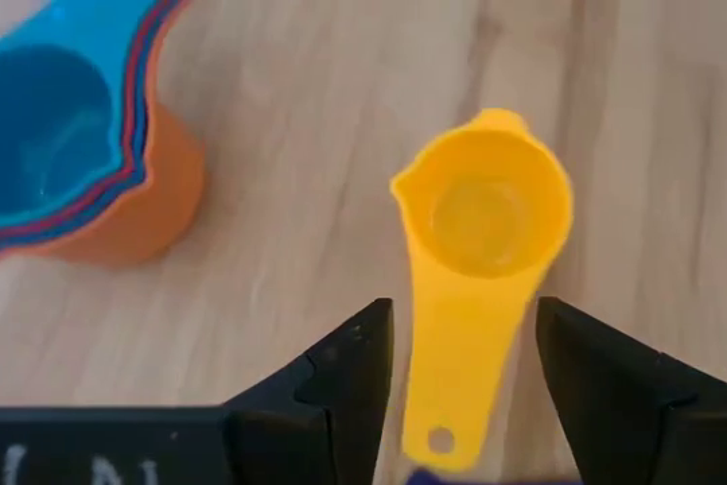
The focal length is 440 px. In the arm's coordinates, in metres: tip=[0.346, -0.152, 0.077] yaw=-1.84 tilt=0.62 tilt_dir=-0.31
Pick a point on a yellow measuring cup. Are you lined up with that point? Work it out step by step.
Yellow measuring cup: pixel (483, 214)
Going straight down, the gripper lands at: (444, 337)
Offset right in the image: about 0.021 m
Offset up in the image: about 0.057 m
Image right, in the arm's axes = (cos(yaw), sin(yaw)) = (cos(-1.84), sin(-1.84)) = (-0.266, -0.964)
Image up, in the arm's axes = (-sin(yaw), cos(yaw)) = (0.964, -0.266)
Move = offset right * image right + offset up * image up = 0.021 * (-0.266, -0.964) + 0.057 * (0.964, -0.266) = (0.049, -0.035) m
Goal = tip + move = (0.346, -0.152) + (0.049, -0.035) = (0.395, -0.187) m
Distance to move = sqrt(0.049^2 + (-0.035)^2) = 0.060 m
Lined up (within 0.02 m)? 0.060 >= 0.02, so no
